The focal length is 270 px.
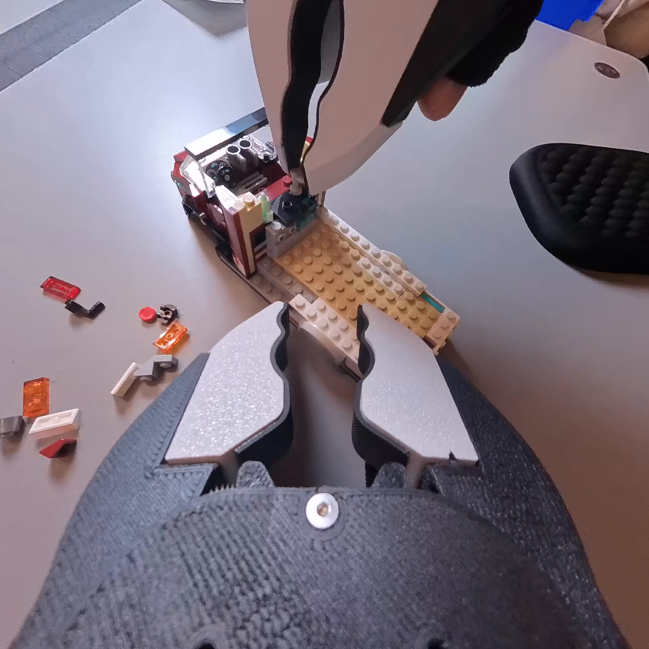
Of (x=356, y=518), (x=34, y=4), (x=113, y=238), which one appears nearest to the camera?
(x=356, y=518)

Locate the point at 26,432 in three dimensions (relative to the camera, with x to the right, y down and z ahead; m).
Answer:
(-0.133, 0.048, 0.122)

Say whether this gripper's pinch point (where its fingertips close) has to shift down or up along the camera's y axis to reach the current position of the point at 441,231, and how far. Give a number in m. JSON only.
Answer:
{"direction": "up", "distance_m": 0.062}

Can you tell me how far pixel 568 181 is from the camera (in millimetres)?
220

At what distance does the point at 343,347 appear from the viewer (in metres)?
0.134

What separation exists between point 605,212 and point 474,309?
142 mm

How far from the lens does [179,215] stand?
178mm

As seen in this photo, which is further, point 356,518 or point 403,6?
point 403,6

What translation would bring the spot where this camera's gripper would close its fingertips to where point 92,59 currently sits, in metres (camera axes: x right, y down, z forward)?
(-0.190, -0.208, 0.079)

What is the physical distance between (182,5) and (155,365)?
37.2 cm

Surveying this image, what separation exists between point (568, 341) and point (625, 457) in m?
0.071

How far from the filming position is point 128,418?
130 mm

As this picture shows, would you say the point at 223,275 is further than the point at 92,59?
No

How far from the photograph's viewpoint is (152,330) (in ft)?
0.483

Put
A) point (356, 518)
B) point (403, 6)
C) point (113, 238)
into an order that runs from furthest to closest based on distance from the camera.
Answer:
point (113, 238)
point (403, 6)
point (356, 518)

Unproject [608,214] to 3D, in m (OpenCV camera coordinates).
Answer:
(0.219, -0.085, 0.210)

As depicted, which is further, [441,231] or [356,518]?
[441,231]

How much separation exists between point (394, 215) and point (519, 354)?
128mm

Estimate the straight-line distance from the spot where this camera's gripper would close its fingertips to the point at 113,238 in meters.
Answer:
0.136

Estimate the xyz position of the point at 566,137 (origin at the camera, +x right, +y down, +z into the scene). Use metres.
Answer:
(0.249, -0.192, 0.280)

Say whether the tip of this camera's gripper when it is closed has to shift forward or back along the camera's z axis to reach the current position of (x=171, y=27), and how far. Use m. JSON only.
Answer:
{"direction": "forward", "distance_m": 0.111}

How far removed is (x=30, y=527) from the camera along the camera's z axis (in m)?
0.110

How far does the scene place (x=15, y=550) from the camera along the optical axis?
0.107 metres

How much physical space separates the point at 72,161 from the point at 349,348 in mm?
222

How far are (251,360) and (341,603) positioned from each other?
6.4 cm

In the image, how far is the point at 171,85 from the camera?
0.739 ft

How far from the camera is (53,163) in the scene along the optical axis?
0.179m
